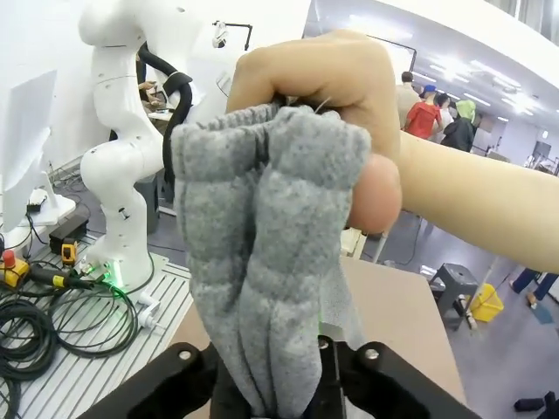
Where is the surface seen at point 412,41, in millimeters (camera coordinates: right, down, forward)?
(2289, -3040, 4519)

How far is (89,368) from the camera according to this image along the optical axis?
535mm

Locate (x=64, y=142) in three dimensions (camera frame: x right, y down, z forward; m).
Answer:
(-2.240, -0.782, 2.687)

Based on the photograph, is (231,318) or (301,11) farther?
(301,11)

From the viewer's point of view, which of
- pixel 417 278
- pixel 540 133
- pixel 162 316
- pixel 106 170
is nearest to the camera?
pixel 106 170

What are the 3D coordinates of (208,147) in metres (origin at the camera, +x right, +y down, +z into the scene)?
(-0.015, -0.014, 0.063)

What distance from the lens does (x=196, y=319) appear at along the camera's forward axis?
579 mm

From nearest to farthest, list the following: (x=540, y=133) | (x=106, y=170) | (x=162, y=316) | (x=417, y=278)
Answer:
(x=106, y=170) → (x=162, y=316) → (x=417, y=278) → (x=540, y=133)

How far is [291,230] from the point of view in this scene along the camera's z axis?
0.209ft

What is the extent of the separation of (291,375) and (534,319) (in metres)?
3.420

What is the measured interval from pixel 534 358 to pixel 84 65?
497.6cm

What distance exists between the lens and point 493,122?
16.956ft

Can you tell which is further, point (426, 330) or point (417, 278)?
point (417, 278)

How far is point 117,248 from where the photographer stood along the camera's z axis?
2.433ft

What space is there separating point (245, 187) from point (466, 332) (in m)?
2.575

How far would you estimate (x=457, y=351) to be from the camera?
71.48 inches

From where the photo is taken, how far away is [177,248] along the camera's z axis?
227.9cm

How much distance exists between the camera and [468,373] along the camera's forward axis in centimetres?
162.4

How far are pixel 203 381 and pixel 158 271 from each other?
2.806 feet

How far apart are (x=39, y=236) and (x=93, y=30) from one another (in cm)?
69.5

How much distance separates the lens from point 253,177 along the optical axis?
69 millimetres

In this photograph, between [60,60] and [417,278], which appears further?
[60,60]

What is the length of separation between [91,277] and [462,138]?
403.4 centimetres
